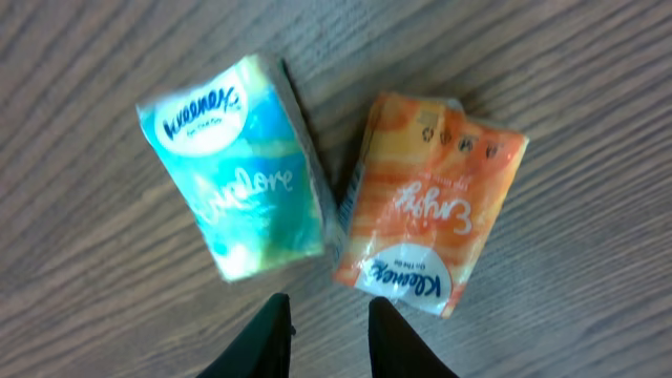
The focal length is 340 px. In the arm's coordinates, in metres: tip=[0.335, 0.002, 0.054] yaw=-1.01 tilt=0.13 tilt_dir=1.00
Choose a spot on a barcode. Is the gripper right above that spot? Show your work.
Barcode: pixel (347, 210)
Spot straight below the gripper: (338, 251)
Offset right in the image ~ 0.003 m
Offset up in the image ~ 0.015 m
Image right, in the arm's axes = (cos(yaw), sin(yaw)) = (cos(-1.01), sin(-1.01)) = (0.532, -0.847)
Image up, in the arm's axes = (-sin(yaw), cos(yaw)) = (0.847, 0.532)
Move = offset right * image right + offset up * image up = 0.003 * (0.532, -0.847) + 0.015 * (0.847, 0.532) = (0.014, 0.005) m
New position = tip + move = (0.335, 0.002) + (0.014, 0.005) = (0.349, 0.007) m
Distance to move = sqrt(0.014**2 + 0.005**2) = 0.015 m
Lined up (within 0.02 m)? 0.015 < 0.02, so yes
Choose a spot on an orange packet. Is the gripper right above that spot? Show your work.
Orange packet: pixel (437, 166)
Spot straight below the gripper: (338, 251)
Offset right in the image ~ 0.033 m
Offset up in the image ~ 0.034 m
Image right, in the arm's axes = (cos(yaw), sin(yaw)) = (cos(-1.01), sin(-1.01)) = (0.532, -0.847)
Image up, in the arm's axes = (-sin(yaw), cos(yaw)) = (0.847, 0.532)
Move = offset right * image right + offset up * image up = 0.033 * (0.532, -0.847) + 0.034 * (0.847, 0.532) = (0.046, -0.010) m
New position = tip + move = (0.335, 0.002) + (0.046, -0.010) = (0.381, -0.008) m
Distance to move = sqrt(0.046**2 + (-0.010)**2) = 0.047 m
Lined up (within 0.02 m)? 0.047 >= 0.02, so no
